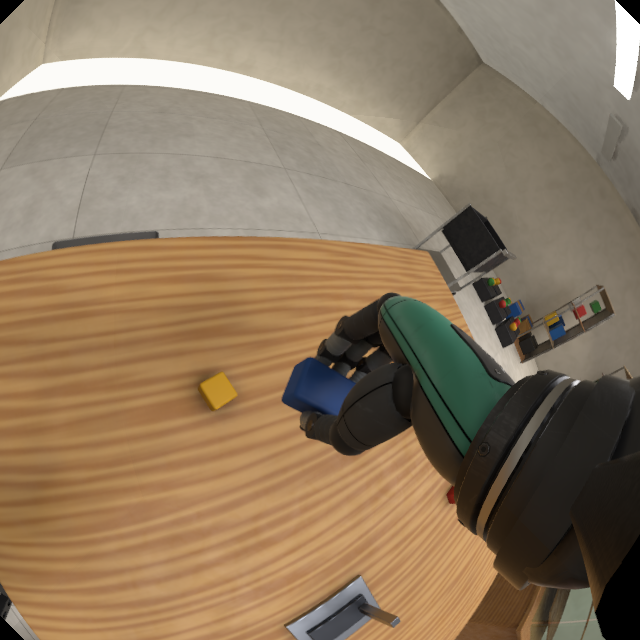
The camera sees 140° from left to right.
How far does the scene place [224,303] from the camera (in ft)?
1.346

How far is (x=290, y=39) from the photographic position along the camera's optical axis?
115.91 inches

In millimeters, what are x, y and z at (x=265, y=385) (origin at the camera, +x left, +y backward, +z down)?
(83, -388, 100)

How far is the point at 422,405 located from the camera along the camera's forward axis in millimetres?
80

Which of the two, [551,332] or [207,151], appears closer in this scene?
[207,151]

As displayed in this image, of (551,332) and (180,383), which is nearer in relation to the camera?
(180,383)

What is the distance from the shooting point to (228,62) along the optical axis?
3.037m

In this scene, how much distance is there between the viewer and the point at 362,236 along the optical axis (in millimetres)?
2457

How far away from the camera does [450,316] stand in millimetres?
843

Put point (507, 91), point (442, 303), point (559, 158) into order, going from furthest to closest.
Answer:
point (507, 91)
point (559, 158)
point (442, 303)

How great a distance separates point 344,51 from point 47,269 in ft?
21.530

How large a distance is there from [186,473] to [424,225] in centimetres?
427.2

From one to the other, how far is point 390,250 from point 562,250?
20.963ft

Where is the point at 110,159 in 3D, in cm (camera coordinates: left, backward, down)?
(157.0, -125.5, -120.3)

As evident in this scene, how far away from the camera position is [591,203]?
316.6 centimetres

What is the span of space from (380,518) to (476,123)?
27.202 ft

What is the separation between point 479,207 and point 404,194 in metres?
3.167

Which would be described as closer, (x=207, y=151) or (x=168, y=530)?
(x=168, y=530)

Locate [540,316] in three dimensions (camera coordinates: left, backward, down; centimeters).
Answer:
(-527.3, -472.8, -8.4)

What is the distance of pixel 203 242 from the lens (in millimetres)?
436

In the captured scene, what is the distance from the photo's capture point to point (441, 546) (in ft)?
1.318

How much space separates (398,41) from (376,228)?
5445mm

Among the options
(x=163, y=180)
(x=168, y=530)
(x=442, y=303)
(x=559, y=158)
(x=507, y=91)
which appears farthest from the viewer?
(x=507, y=91)
